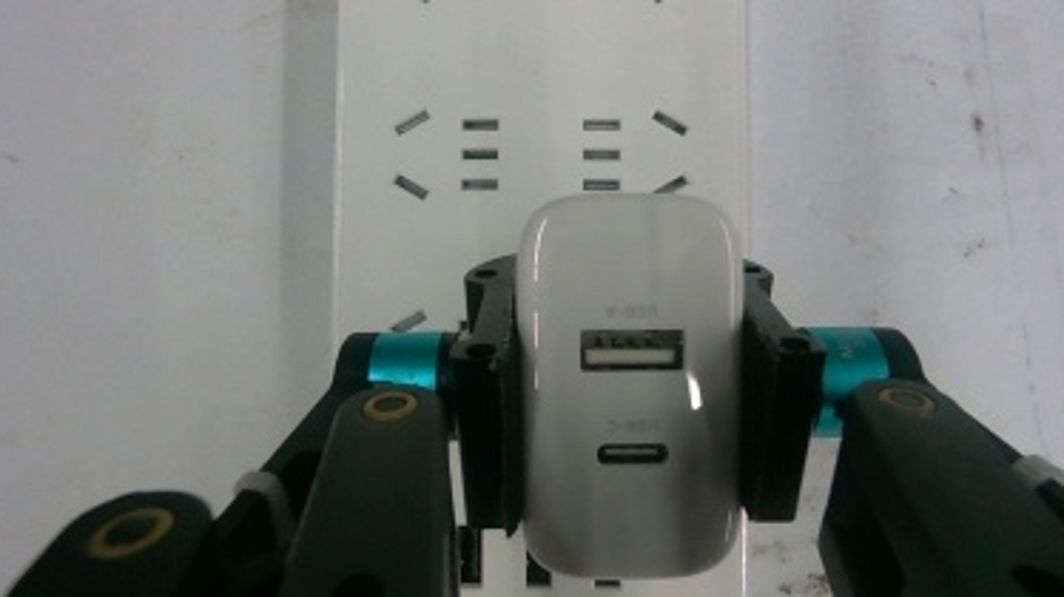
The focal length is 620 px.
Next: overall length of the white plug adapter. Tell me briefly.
2.2 inches.

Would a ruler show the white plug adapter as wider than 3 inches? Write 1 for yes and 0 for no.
0

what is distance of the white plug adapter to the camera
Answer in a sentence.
The white plug adapter sits about 3.5 inches away.

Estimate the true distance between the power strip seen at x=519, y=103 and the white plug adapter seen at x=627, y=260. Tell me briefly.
Close to 2.2 inches.

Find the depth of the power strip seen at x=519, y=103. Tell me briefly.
About 5.1 inches.

